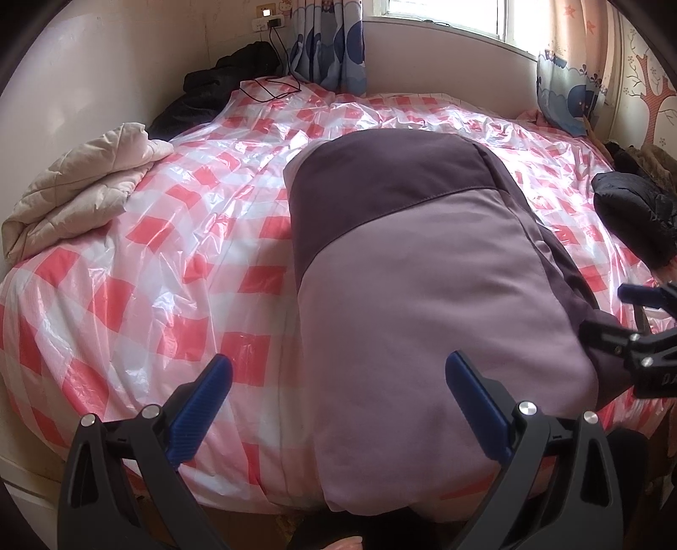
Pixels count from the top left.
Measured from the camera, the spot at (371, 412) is 12.5 centimeters away.
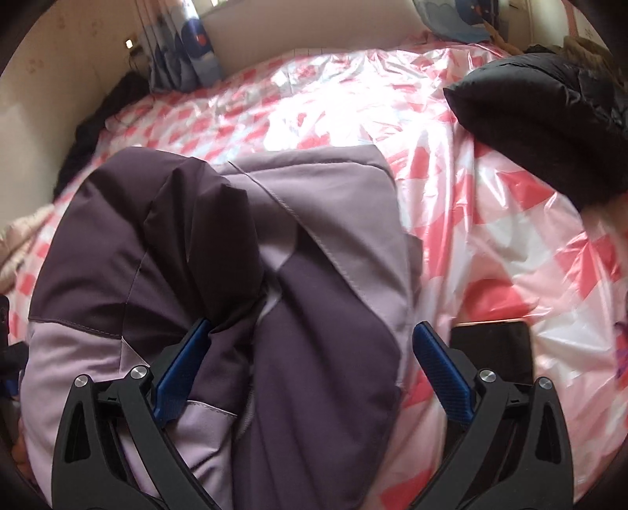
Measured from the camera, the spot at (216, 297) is 11.8 centimeters away.
